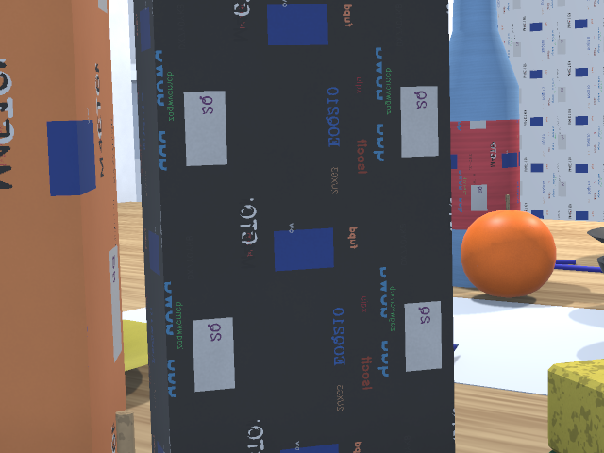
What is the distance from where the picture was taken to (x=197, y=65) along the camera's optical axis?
1.059 feet

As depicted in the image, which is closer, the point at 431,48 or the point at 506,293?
the point at 431,48

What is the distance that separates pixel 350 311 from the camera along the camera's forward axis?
342 millimetres

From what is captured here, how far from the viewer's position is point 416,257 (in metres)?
0.346

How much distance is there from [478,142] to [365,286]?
1.528 feet

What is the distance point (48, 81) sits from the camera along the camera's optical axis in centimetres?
34.8

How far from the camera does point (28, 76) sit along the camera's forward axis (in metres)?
0.347

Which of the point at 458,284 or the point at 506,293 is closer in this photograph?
the point at 506,293

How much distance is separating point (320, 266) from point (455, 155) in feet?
1.557

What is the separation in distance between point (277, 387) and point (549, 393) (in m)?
0.108

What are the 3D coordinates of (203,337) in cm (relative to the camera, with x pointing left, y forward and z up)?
(2.8, 33.0, -3.2)

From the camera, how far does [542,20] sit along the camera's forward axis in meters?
4.180

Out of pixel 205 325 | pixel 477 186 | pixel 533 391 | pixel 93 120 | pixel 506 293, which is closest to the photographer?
pixel 205 325

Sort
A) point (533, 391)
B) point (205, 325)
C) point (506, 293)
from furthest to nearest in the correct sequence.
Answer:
point (506, 293) → point (533, 391) → point (205, 325)

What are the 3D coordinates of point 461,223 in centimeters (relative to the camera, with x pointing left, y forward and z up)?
(-11.1, 80.0, 0.2)

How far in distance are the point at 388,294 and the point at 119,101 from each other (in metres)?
1.376

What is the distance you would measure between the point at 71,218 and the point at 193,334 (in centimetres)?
5.6

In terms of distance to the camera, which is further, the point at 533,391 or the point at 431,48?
the point at 533,391

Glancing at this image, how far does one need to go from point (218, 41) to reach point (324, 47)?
0.031 metres

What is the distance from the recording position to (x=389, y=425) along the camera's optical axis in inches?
13.73

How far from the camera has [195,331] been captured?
329 mm

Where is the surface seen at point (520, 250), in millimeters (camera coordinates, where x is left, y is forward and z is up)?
(-137, 723, -15)

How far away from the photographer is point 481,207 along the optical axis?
795 millimetres
